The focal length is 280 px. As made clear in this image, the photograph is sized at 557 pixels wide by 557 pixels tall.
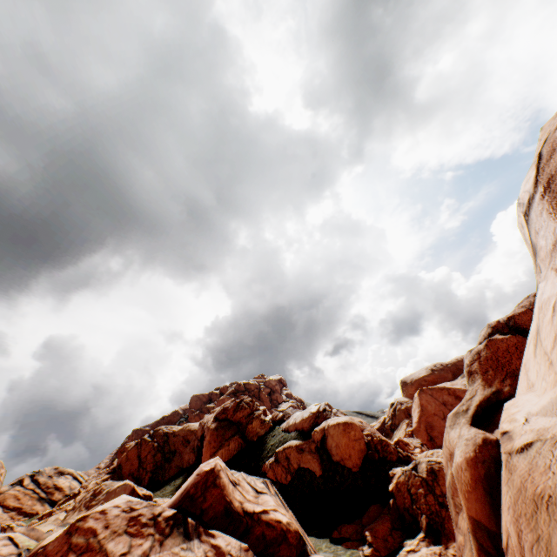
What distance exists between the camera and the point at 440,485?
2364cm

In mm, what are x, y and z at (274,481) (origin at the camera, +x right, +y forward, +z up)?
(-481, 34219, -24969)

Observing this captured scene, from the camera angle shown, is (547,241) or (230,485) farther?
(230,485)

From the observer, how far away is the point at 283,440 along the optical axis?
131ft

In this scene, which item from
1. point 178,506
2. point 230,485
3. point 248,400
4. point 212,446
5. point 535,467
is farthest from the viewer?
point 248,400

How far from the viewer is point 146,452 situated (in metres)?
57.7

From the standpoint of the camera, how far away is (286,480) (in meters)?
33.0

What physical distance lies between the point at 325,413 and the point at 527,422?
121 feet

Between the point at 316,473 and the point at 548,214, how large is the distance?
3431 centimetres

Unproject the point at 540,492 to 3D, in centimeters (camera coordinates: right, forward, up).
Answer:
(436, 464, -356)

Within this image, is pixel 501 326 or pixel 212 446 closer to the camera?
pixel 501 326

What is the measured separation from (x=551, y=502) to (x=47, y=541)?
1625cm

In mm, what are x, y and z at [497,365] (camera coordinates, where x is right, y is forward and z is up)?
(10690, 13602, -4272)

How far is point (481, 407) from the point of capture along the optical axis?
12.1 meters

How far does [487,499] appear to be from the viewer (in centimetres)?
804

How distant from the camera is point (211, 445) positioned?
1866 inches

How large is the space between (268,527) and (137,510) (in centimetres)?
640

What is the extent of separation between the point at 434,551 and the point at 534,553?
22.7 m

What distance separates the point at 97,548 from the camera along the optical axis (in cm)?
958

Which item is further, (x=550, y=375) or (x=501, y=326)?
(x=501, y=326)

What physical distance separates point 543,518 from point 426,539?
24.3 meters

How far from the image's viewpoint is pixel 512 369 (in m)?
13.0

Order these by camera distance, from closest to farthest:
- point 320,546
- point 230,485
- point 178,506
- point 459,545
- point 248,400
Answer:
1. point 459,545
2. point 178,506
3. point 230,485
4. point 320,546
5. point 248,400
